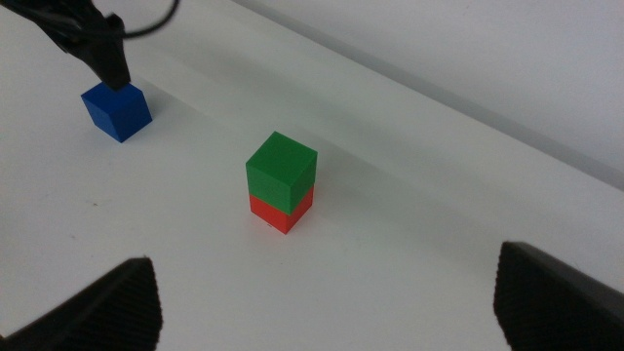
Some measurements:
At what distance from the camera does the spot at pixel (418, 101) appear?
A: 321 millimeters
B: 621 millimeters
B
What distance separates the spot at pixel (418, 101) from the spot at pixel (320, 204)?
A: 70 millimeters
B: 229 millimeters
C: 415 millimeters
D: 126 millimeters
B
Which is farther out, the spot at pixel (20, 118) or the spot at pixel (603, 312)?
A: the spot at pixel (603, 312)
B: the spot at pixel (20, 118)
B
Measure how far the spot at pixel (603, 312) and the spot at pixel (427, 182) are from each other.
A: 241 millimeters
B: 127 millimeters
C: 67 millimeters
D: 458 millimeters
D
Let me know the depth of the spot at pixel (572, 98).
A: 574 millimeters
B: 222 millimeters
C: 357 millimeters
D: 922 millimeters
A
How far apart, point to point, are the spot at pixel (430, 17) and the spot at pixel (20, 118)?
A: 948 millimeters
B: 560 millimeters
B
